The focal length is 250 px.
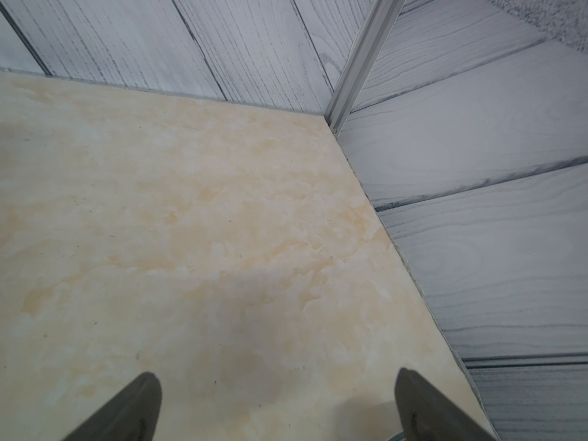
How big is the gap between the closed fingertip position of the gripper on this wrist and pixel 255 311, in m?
0.125

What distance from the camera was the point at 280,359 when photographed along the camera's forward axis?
7.72 inches

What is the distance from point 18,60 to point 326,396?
0.476 m

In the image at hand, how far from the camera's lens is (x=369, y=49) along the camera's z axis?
1.332 ft

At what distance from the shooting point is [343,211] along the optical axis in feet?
1.071

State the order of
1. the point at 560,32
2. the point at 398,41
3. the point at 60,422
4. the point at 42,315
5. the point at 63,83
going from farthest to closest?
the point at 398,41 → the point at 63,83 → the point at 560,32 → the point at 42,315 → the point at 60,422

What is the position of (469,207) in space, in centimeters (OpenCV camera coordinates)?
(21.5, -1.4, 31.8)

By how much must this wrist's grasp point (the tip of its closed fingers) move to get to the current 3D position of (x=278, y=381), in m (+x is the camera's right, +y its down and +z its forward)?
(-0.008, 0.062, 0.094)

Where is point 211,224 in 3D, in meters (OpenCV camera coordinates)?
(-0.084, 0.005, 0.246)

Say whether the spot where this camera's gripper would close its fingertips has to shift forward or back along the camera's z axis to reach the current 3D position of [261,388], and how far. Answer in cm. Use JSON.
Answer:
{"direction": "forward", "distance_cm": 8.7}

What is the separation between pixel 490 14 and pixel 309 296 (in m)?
0.361

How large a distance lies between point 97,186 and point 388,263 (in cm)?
31.8

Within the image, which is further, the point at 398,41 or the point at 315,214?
the point at 398,41

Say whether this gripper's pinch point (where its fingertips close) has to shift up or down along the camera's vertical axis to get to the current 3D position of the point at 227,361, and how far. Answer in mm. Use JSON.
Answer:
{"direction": "down", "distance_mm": 46}

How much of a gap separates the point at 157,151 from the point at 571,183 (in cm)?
42.4

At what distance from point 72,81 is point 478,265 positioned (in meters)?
0.539

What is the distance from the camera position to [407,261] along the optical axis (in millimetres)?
365

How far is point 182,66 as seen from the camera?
345 millimetres

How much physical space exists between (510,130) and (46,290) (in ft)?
1.494

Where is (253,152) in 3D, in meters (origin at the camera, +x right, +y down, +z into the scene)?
(-0.055, -0.084, 0.334)

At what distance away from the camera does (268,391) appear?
0.590 feet

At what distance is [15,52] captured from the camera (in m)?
0.279

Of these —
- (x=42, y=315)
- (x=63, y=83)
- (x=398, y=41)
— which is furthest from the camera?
(x=398, y=41)

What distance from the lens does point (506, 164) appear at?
29.2 cm

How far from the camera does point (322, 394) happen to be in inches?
7.56

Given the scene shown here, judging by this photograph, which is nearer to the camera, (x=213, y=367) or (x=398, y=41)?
(x=213, y=367)

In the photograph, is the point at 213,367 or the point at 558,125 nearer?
the point at 213,367
